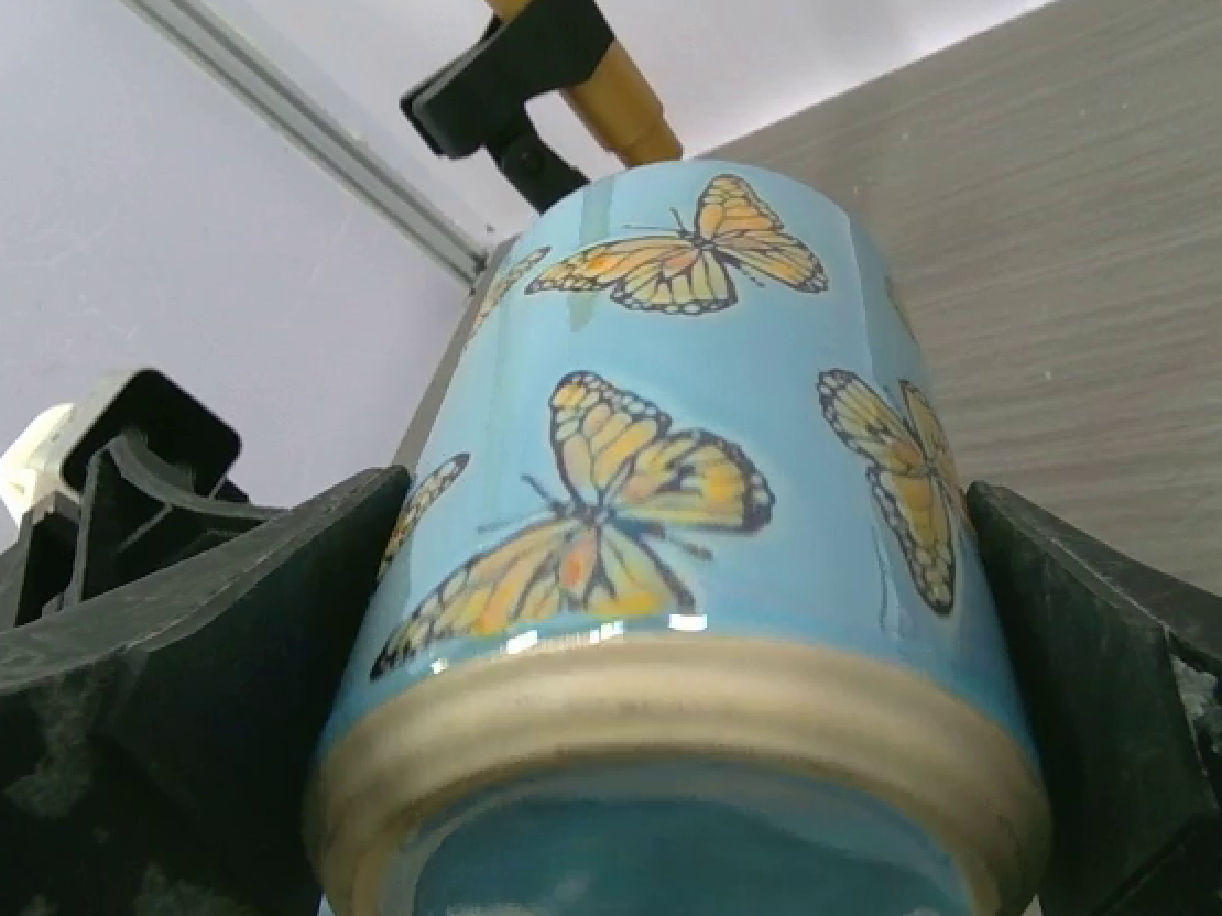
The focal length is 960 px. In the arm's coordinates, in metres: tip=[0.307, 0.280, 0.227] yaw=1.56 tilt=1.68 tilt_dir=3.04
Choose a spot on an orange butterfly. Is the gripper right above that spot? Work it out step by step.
Orange butterfly: at (663, 271)
Where the gripper would land: (1171, 897)
Gap right in the image ~ 0.024 m (measured parallel to the ground, though from here the point appears left of the landing spot)
Gap up in the image ~ 0.006 m
Image right, in the arm's axes = (cos(yaw), sin(yaw)) = (cos(1.56), sin(1.56)) = (0.011, 1.000)
Image up, in the arm's axes = (-sin(yaw), cos(yaw)) = (-1.000, 0.011)
Move = gap right * image right + gap up * image up = 0.024 * (0.011, 1.000) + 0.006 * (-1.000, 0.011) = (-0.006, 0.024) m
New position = tip + move = (0.307, 0.280) + (-0.006, 0.024) = (0.301, 0.304) m
Length of the move = sqrt((-0.006)**2 + 0.024**2) = 0.025 m
Lined up (within 0.02 m)? 0.025 >= 0.02, so no
